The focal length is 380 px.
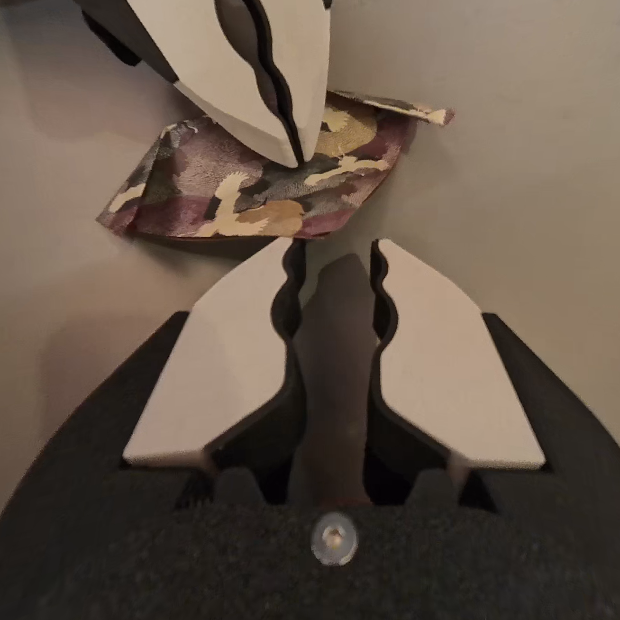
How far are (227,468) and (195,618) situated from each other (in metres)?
0.022

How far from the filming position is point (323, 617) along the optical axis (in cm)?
4.6

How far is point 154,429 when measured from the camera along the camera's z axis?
2.77 inches

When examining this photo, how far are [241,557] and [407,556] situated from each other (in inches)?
0.81

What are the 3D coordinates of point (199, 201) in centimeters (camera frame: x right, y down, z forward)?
(-4.6, -4.8, 16.4)

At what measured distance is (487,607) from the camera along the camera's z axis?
0.150 feet

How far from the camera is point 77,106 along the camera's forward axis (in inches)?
6.85

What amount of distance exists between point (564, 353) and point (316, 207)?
0.116 metres

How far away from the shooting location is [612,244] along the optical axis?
0.155 m

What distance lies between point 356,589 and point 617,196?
19.4 cm

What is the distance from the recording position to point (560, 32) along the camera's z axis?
0.174 metres

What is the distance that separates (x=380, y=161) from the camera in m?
0.163

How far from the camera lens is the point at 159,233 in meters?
0.159

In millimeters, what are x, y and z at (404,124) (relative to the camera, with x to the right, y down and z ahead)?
(44, -87, 166)

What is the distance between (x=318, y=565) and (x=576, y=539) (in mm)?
36

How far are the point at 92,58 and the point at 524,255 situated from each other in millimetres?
219

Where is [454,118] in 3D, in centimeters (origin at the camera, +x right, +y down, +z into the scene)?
(6.9, -9.2, 16.8)

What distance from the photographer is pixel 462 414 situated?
7.0cm
